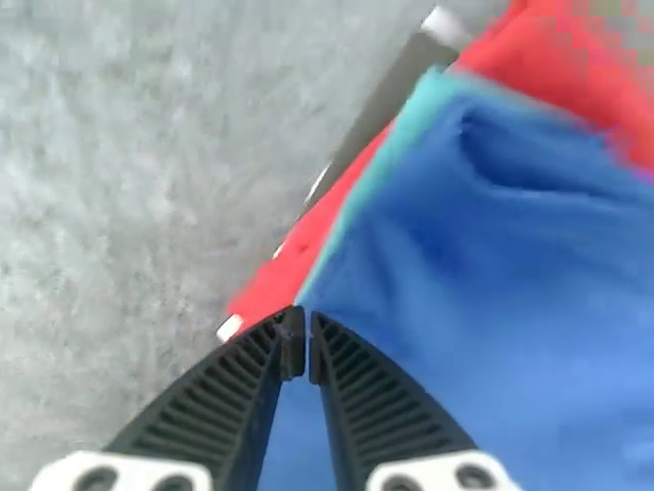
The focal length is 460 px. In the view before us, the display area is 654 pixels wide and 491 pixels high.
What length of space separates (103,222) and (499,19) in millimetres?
183

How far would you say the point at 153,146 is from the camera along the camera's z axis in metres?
0.189

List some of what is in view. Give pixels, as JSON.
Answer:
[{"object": "blue shirt", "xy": [491, 257]}]

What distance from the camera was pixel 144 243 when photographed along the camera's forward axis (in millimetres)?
202

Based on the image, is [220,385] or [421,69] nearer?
[220,385]

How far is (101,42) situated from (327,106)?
88mm

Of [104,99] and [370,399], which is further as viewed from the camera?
[104,99]

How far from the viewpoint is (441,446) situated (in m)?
0.083

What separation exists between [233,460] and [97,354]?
6.63 inches

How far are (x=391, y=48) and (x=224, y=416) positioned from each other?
153 mm

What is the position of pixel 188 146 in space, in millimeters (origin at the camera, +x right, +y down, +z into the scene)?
(-61, -41, 190)

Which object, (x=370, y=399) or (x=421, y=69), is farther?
(x=421, y=69)

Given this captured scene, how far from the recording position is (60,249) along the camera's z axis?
0.200 meters

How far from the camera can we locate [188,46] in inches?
6.97

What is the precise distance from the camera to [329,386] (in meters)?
0.102

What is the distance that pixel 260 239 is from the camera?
0.676 feet

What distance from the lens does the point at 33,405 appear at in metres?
0.223

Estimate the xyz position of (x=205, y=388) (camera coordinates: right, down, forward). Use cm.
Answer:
(-2.8, 3.0, 9.8)
